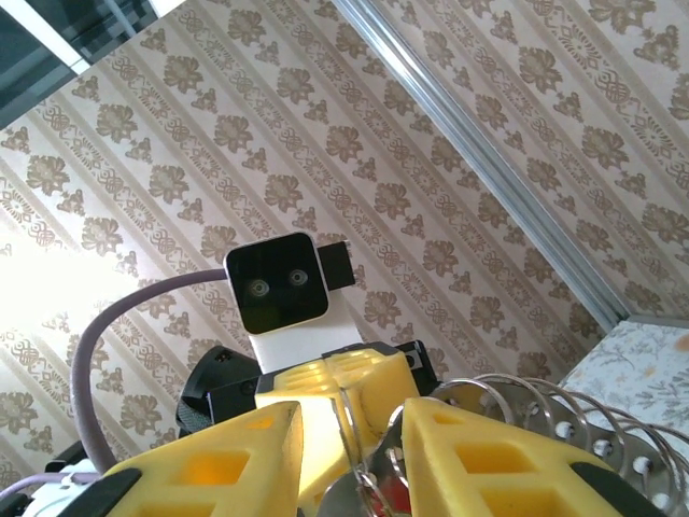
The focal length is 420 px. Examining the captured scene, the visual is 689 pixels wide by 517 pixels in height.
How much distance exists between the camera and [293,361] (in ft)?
0.66

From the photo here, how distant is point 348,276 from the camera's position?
0.687ft

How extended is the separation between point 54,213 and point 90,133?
149mm

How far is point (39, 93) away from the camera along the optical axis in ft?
7.61

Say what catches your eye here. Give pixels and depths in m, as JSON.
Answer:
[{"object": "key", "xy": [366, 481], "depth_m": 0.103}]

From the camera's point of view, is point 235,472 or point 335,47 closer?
point 235,472

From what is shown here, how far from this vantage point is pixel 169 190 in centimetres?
72.1

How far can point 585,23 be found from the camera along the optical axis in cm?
46.0

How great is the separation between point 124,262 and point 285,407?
723 mm

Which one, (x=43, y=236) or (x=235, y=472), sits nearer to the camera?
(x=235, y=472)

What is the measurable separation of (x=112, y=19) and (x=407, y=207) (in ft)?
8.40

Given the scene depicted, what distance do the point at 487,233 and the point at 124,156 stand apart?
2.156 feet

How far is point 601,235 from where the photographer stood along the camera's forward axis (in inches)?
27.00

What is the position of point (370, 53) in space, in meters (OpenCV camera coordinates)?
(0.043, -0.378, 0.773)

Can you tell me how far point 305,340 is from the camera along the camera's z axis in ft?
0.66

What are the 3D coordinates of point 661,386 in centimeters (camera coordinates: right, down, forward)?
(41.9, 17.1, 55.4)

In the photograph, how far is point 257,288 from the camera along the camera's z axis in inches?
7.54
